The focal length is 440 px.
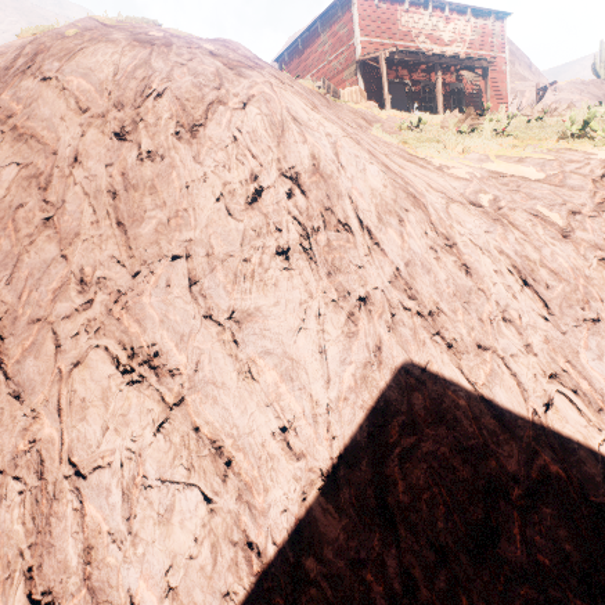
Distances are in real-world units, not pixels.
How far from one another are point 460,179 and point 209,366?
177 inches

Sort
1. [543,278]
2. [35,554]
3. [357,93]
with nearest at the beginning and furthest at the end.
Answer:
[35,554], [543,278], [357,93]

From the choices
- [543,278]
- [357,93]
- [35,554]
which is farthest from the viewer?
[357,93]

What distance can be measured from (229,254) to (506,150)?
5572 millimetres

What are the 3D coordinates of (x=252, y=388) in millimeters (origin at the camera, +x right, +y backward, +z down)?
(-451, -4001, 767)

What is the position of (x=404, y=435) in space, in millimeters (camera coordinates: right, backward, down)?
(891, -3905, 1155)

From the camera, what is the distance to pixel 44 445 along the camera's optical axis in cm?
364

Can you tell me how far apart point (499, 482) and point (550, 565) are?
656mm

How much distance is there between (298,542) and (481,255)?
11.4 ft

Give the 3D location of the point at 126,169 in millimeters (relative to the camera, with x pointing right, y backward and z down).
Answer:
(-1954, -4863, -1480)

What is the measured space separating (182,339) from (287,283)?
3.75 feet

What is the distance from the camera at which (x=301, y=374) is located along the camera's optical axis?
412 cm

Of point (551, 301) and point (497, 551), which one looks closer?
point (497, 551)

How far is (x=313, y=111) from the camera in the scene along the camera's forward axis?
18.6 feet

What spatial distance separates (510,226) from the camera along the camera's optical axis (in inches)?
213

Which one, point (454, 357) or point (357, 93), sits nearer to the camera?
point (454, 357)

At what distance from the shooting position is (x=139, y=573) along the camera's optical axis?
326 cm

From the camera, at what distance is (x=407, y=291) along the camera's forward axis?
14.8ft

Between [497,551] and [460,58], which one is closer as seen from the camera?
[497,551]

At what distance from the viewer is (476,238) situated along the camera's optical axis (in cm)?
513

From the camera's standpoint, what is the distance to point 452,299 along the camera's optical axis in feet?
15.0

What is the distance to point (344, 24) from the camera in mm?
20467

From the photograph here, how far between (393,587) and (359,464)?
89 cm
